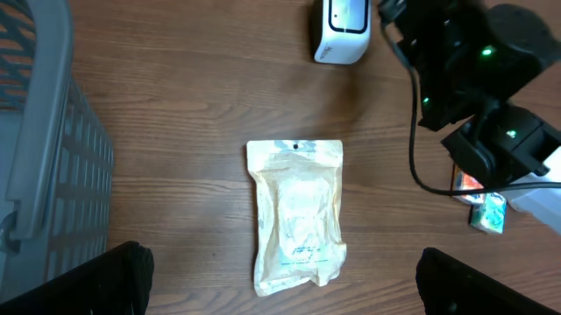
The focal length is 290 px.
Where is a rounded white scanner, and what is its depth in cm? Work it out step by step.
Pixel: (339, 18)
Edge pixels: (310, 32), (370, 32)
Size in pixels = 370 - 310 = 60 px
True size ~ 10.2 cm
Depth = focal length * true size / size in pixels = 290 * 10.2 / 60 = 49.3 cm
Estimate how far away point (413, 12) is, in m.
0.325
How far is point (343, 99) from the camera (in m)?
0.524
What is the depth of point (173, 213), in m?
0.414
